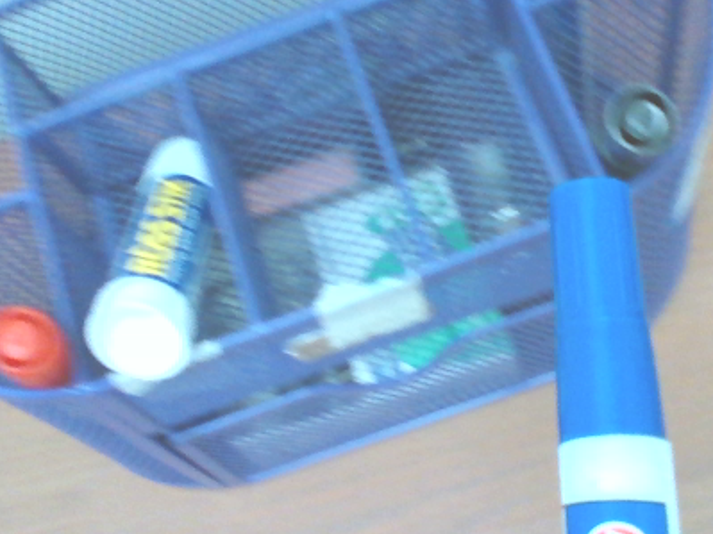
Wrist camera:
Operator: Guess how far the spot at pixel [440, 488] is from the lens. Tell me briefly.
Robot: The spot at pixel [440, 488] has a depth from the camera of 33.6 centimeters.
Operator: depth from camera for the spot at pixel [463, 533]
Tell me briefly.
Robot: Looking through the camera, the spot at pixel [463, 533] is about 33.0 centimeters away.
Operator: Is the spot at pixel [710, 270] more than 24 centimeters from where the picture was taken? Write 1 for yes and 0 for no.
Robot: 1
